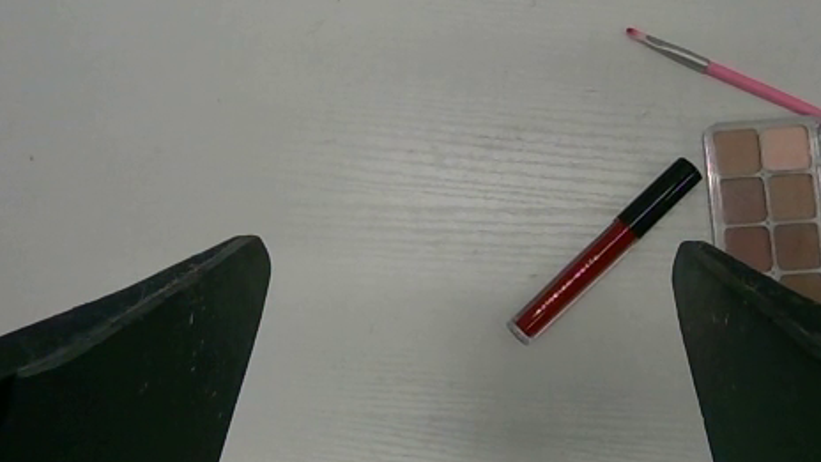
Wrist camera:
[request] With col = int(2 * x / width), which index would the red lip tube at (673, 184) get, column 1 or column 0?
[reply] Column 1
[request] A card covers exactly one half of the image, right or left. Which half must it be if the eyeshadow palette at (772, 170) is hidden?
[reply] Right
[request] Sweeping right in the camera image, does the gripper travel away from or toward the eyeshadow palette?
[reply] Toward
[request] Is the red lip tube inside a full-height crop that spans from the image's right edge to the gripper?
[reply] Yes
